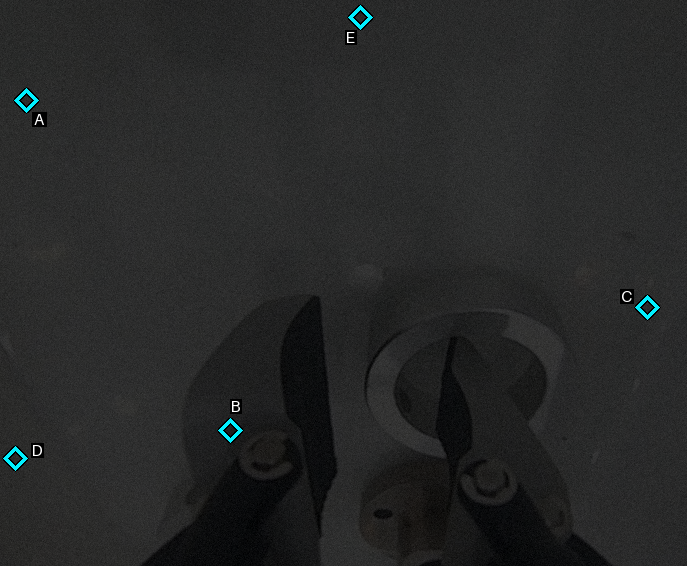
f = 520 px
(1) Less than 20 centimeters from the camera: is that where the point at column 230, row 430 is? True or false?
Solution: True
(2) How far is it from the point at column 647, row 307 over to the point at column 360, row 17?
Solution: Taking depth into account, the point at column 647, row 307 and the point at column 360, row 17 are 9.1 centimeters apart.
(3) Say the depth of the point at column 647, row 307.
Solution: The point at column 647, row 307 lies at roughly 12.1 centimeters from the camera.
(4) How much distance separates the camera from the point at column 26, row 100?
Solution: The estimated depth of the point at column 26, row 100 from the camera is 10.9 centimeters.
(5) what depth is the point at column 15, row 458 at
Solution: The point at column 15, row 458 is at a depth of 17.6 centimeters.
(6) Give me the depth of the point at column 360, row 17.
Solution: The distance between the lens and the point at column 360, row 17 is 9.6 centimeters.
